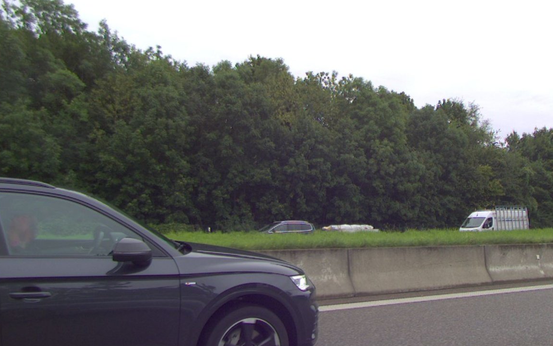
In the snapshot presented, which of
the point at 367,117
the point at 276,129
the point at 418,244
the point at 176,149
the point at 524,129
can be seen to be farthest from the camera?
the point at 524,129

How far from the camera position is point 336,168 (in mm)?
44262

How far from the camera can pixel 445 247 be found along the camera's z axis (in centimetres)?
931

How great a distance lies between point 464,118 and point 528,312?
60957 millimetres

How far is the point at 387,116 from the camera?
152ft

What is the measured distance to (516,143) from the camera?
201 feet

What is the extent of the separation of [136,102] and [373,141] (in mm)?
20797

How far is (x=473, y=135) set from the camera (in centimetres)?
5955

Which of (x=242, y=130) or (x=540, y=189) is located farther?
(x=540, y=189)

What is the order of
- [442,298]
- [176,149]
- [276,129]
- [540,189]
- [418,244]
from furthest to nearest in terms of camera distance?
[540,189] → [276,129] → [176,149] → [418,244] → [442,298]

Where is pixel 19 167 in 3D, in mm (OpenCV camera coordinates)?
(-17721, -276, 34603)

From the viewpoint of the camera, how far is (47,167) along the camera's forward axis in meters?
33.5

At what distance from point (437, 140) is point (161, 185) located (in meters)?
31.2

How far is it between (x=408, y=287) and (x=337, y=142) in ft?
117

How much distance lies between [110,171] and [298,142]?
15997mm

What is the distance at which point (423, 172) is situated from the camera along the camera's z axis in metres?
48.4

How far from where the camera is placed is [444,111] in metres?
52.5

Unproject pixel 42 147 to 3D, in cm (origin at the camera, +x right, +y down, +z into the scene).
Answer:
(-1542, -152, 3302)

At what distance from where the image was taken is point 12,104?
33850 mm

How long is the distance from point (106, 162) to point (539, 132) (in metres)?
58.0

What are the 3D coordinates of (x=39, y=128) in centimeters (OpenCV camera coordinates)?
(-1590, -283, 3380)

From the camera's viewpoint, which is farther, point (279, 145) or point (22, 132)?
point (279, 145)
